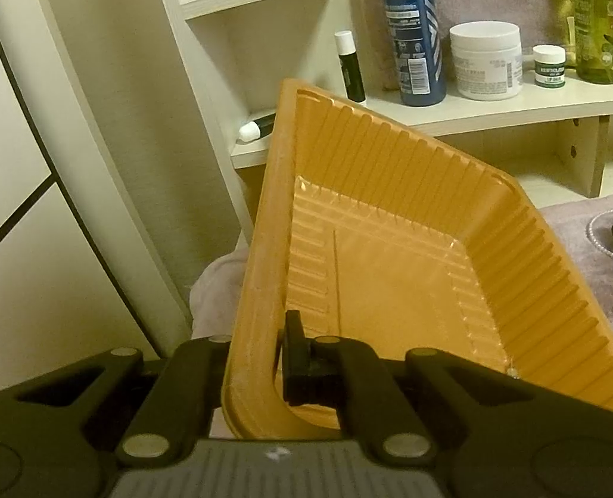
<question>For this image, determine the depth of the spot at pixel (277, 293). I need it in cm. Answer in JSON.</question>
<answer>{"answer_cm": 12.6}</answer>
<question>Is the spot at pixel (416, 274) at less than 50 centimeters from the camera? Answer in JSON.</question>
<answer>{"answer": true}</answer>
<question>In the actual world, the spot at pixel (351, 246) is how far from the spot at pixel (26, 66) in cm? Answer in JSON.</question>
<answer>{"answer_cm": 36.0}</answer>
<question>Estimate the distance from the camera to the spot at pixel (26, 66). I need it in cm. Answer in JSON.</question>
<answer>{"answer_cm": 34.8}</answer>
